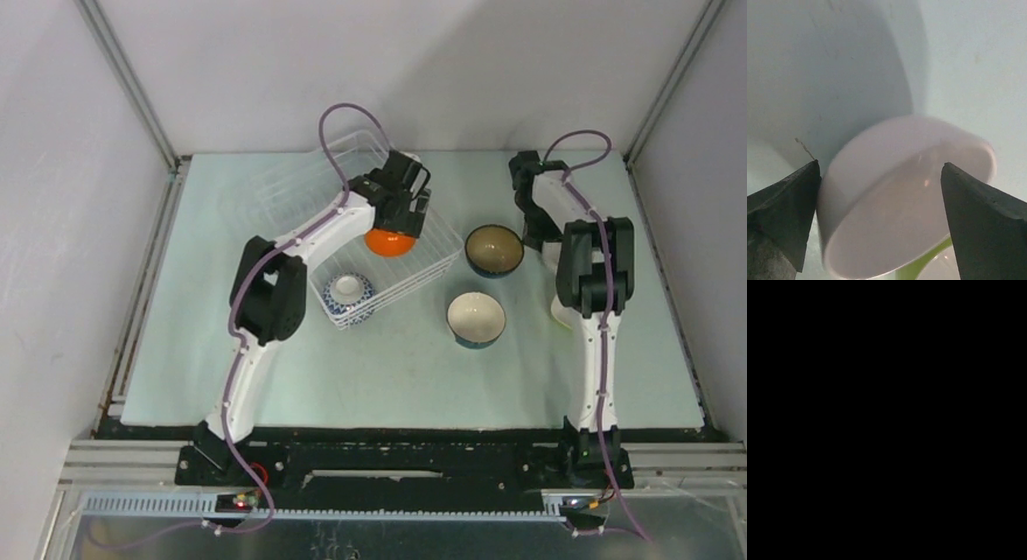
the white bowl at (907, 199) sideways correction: right: 19 millimetres
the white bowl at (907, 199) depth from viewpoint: 174 millimetres
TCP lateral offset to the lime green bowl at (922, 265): right: 34 millimetres
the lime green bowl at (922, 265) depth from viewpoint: 204 millimetres
